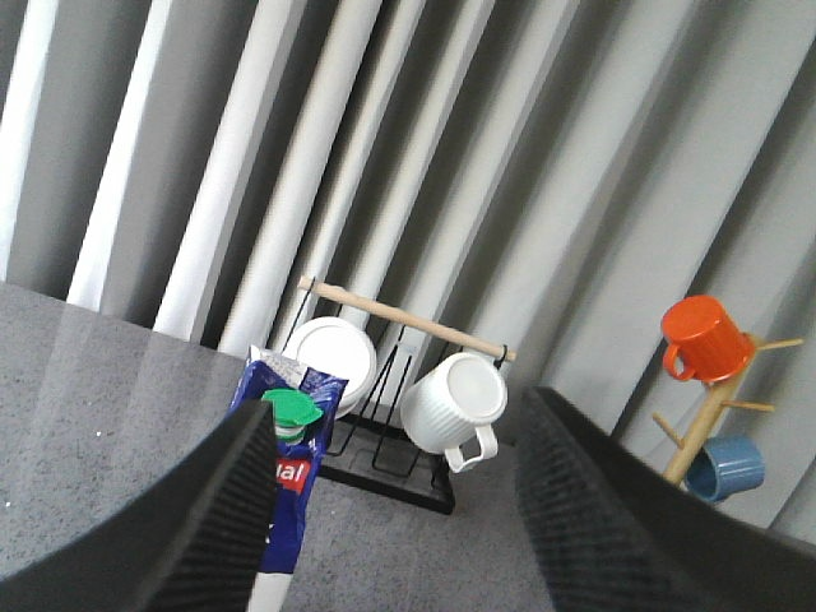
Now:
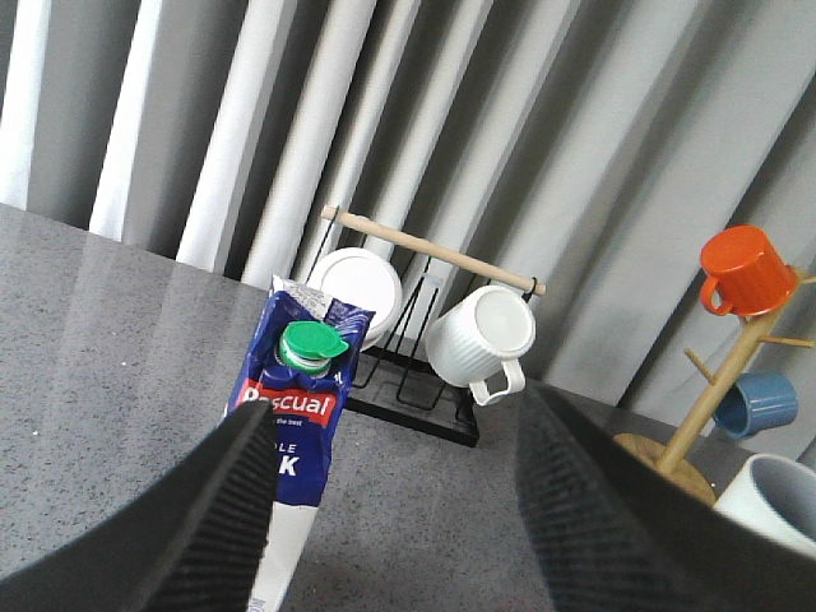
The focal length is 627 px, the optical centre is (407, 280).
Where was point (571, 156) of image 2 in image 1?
[538, 228]
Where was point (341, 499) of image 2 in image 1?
[315, 569]
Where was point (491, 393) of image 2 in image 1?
[466, 459]
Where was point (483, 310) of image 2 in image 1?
[456, 377]
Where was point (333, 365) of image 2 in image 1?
[307, 432]
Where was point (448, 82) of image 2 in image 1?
[420, 160]
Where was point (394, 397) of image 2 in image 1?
[370, 464]
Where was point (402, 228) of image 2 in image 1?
[377, 297]
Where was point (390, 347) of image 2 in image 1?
[366, 414]
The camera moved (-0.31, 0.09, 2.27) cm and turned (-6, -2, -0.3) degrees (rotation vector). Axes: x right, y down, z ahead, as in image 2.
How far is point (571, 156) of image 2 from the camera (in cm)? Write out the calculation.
Match in image 1: (538, 228)
Lens distortion: small
Without the rotation = (538, 228) rotated by (6, 2, 0.3) degrees = (564, 161)
Disparity in x = 564 − 571 = -7 px, too small to triangulate
Estimated depth ≈ 76.5 cm
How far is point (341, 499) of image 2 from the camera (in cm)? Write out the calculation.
Match in image 1: (315, 569)
Lens distortion: small
Without the rotation = (315, 569) rotated by (6, 2, 0.3) degrees = (339, 491)
Disparity in y = 491 − 499 = -8 px, too small to triangulate
Estimated depth ≈ 51.9 cm
